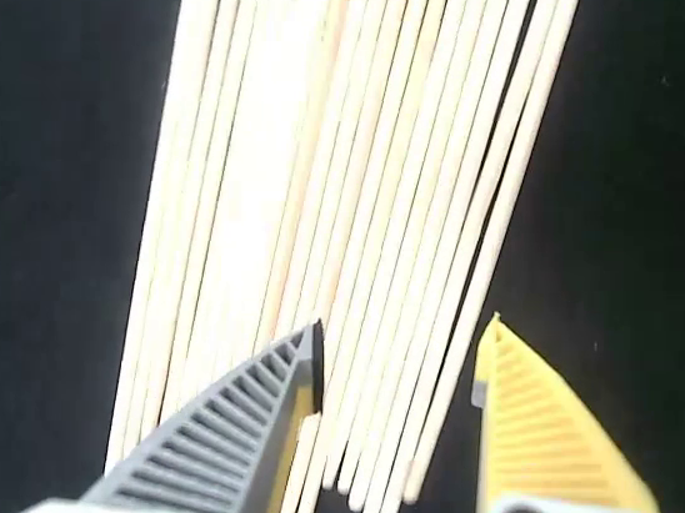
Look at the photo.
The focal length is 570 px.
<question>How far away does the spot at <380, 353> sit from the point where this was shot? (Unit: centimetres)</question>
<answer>18.4</answer>
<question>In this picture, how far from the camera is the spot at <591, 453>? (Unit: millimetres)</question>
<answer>87</answer>
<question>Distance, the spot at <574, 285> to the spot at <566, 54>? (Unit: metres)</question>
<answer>0.068</answer>
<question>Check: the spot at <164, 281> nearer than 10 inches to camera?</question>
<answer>Yes</answer>
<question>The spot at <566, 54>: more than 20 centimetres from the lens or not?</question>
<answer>No</answer>
